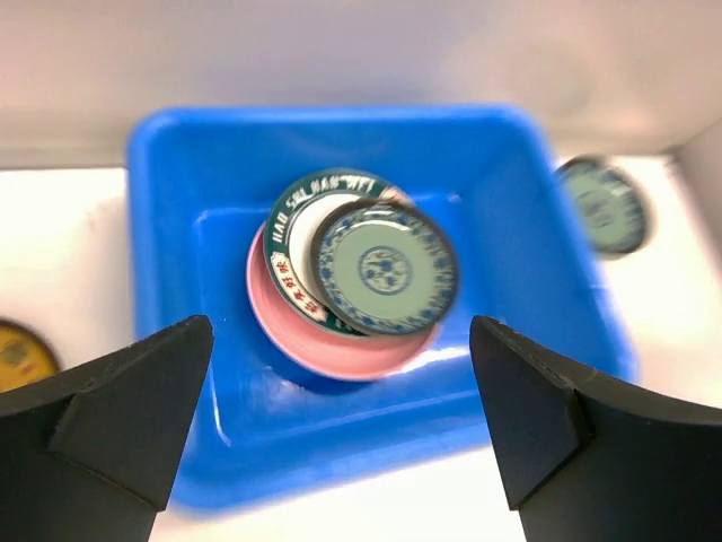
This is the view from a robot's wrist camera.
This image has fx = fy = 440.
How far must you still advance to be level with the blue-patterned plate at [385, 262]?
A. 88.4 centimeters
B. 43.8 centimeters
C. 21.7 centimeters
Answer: C
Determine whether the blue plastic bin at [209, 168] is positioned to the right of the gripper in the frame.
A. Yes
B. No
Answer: B
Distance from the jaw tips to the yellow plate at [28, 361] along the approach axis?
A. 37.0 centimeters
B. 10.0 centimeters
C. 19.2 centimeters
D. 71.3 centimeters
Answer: B
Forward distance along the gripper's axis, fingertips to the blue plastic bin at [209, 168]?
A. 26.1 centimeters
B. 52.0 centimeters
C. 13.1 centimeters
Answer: A
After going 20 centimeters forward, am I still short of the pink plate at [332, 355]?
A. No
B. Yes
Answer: A
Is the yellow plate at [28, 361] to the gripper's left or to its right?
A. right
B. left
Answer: B
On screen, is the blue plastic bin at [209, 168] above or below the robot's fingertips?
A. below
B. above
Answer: B
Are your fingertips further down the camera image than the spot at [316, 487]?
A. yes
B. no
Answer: B
